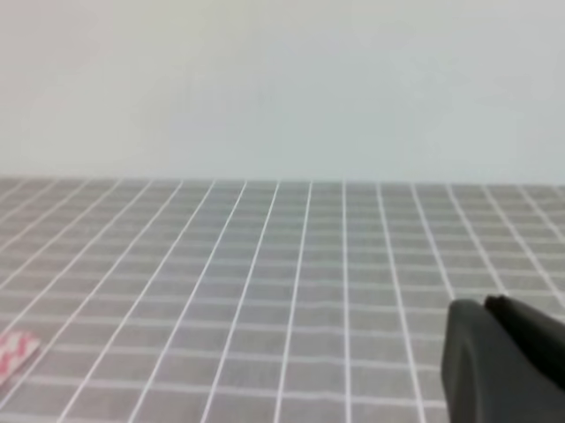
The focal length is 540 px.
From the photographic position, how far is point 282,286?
46.3 centimetres

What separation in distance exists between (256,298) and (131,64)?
0.33 m

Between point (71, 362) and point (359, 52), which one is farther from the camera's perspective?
point (359, 52)

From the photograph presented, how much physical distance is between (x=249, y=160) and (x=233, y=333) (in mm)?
304

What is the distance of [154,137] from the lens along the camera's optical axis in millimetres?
660

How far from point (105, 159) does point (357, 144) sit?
31.7 centimetres

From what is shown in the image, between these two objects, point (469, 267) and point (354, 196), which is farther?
point (354, 196)

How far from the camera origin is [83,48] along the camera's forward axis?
61.2cm

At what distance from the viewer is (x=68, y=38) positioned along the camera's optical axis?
609mm

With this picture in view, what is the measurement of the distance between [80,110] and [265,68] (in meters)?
0.23

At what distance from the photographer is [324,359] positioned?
1.245 feet

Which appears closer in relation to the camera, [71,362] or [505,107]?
[71,362]

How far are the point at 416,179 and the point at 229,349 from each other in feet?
1.18

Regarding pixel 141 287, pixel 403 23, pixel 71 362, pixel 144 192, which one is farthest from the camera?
pixel 144 192

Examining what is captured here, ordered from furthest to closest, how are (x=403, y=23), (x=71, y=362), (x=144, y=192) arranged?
(x=144, y=192), (x=403, y=23), (x=71, y=362)

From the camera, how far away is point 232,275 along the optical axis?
0.48 metres

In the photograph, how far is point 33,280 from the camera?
1.568 feet

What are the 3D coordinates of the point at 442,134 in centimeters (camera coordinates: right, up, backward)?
(19.6, 10.6, -62.2)

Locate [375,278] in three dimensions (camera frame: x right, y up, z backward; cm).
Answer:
(9.1, -4.6, -47.3)

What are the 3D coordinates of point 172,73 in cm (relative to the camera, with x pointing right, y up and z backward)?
(-11.4, 17.5, -61.5)

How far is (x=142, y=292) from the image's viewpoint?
45.9 centimetres

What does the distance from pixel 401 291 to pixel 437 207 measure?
0.614 feet

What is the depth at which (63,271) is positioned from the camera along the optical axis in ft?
1.61
